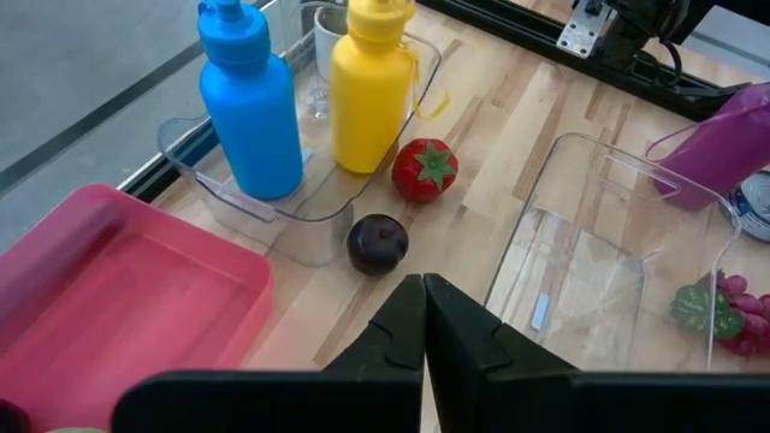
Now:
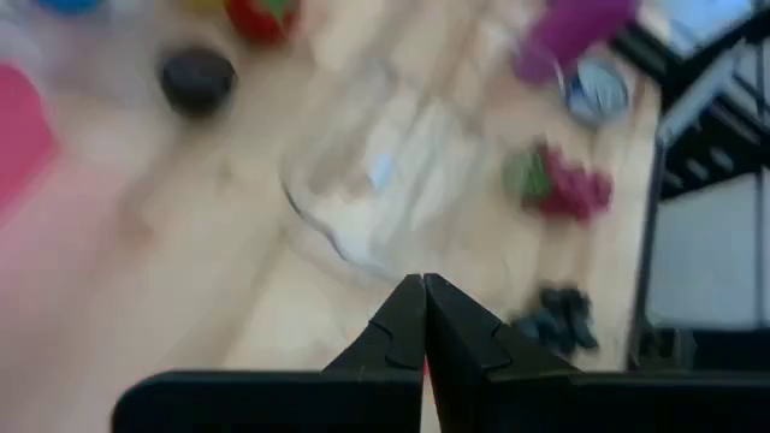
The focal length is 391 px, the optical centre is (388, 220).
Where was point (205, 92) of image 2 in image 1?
[387, 257]
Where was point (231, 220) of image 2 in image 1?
hidden
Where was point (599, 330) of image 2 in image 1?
out of view
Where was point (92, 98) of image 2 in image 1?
[296, 264]
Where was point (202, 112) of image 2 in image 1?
[383, 272]
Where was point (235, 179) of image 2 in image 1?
hidden
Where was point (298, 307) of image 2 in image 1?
out of view
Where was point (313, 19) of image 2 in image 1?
[461, 173]
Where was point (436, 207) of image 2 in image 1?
[605, 348]
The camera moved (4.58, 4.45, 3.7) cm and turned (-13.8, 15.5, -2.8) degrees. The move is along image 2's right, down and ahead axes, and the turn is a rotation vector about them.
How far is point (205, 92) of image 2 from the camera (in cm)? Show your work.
Match in image 1: (387, 257)
Lens distortion: small
Without the rotation = (387, 257) rotated by (13.8, -15.5, 2.8) degrees = (278, 159)
Shift in x = 278 - 205 = 73 px
Pixels from centre = 278 - 388 = -110 px
Depth = (focal length * move right - pixels from centre * move ahead) / shift = (391 * 4.58 - (-110) * 3.7) / 73 = (1790.78 - (-407)) / 73 = 2197.78 / 73 = 30.1 cm
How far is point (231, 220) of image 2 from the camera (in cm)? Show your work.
Match in image 1: hidden, so can't triangulate
Depth by eye ≈ 31.5 cm
